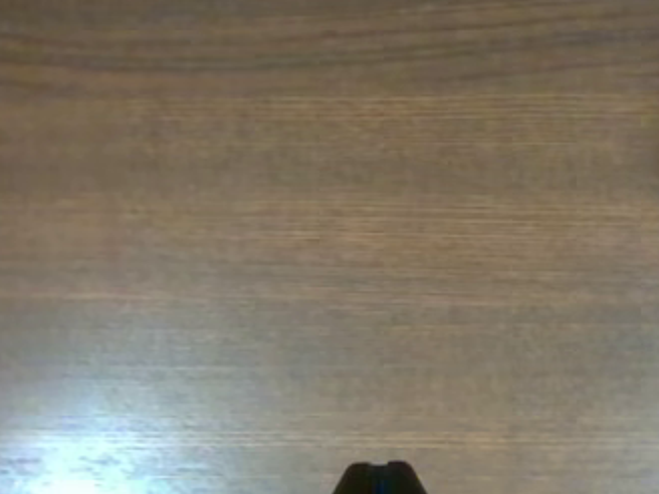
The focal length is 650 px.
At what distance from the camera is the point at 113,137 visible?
32.1 centimetres

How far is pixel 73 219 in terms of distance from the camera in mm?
330

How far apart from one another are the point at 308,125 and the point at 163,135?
0.07m

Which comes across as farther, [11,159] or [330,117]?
[11,159]

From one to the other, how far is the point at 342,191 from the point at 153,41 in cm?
11.2

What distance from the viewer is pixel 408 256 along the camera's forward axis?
0.984 feet

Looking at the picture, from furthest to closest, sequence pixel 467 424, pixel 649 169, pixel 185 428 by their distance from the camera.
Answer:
1. pixel 185 428
2. pixel 467 424
3. pixel 649 169

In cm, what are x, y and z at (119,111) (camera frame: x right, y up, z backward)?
(-9.8, 6.4, -31.9)

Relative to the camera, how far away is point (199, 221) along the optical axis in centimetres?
31.8

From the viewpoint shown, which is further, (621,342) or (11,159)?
(11,159)

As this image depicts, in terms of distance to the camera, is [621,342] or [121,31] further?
[121,31]

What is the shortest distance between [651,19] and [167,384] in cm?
28.0

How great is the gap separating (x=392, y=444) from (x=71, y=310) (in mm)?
173

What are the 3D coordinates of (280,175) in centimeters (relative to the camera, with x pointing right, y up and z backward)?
(-2.2, 3.3, -30.7)

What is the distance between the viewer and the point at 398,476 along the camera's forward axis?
83mm

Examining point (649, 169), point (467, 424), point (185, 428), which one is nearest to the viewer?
point (649, 169)

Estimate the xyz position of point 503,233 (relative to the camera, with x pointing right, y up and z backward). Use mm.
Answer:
(79, 6, -290)

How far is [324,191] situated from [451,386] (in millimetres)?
109

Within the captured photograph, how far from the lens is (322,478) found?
321mm

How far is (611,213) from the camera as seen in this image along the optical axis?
0.919 feet

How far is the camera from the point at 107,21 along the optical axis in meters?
0.32

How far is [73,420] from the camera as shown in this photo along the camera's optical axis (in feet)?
1.13

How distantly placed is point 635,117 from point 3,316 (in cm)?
31.9
